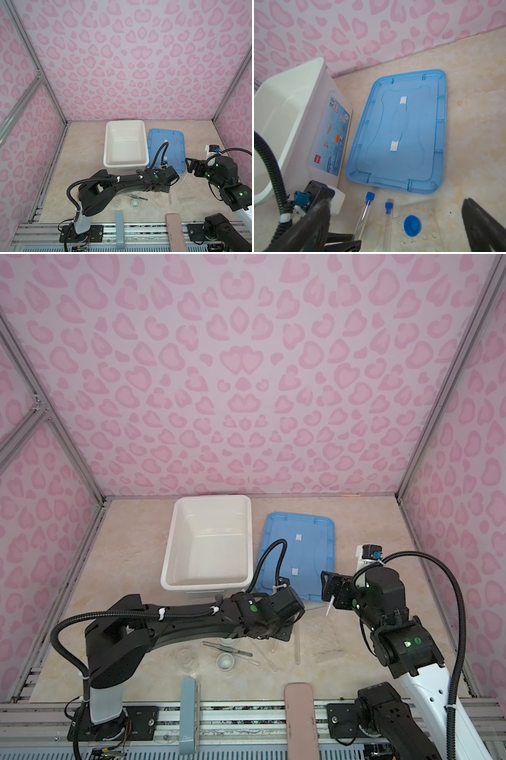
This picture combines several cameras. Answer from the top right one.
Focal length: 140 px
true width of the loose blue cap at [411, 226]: 17 mm
